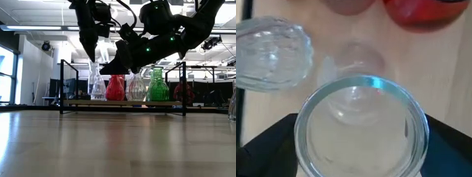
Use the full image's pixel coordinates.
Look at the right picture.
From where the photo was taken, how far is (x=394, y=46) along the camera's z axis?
24.5 centimetres

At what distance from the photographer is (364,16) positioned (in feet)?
0.798

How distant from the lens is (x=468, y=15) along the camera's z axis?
0.912 ft

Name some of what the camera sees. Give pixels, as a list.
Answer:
- clear vase (358, 135)

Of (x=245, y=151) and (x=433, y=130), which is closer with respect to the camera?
(x=245, y=151)

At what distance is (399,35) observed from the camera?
243 millimetres

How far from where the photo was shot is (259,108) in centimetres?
26.5

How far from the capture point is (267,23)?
0.193 metres

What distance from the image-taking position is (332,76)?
254 millimetres

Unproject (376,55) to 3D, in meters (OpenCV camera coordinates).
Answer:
(0.021, -0.030, 0.247)

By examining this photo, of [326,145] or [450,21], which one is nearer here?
[326,145]

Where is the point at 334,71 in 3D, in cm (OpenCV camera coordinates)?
(-1.9, -1.6, 25.3)

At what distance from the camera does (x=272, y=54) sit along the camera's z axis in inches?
7.35

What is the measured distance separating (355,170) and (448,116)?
0.716ft

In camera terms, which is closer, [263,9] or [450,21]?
[450,21]

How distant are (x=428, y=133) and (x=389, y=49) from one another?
159 mm
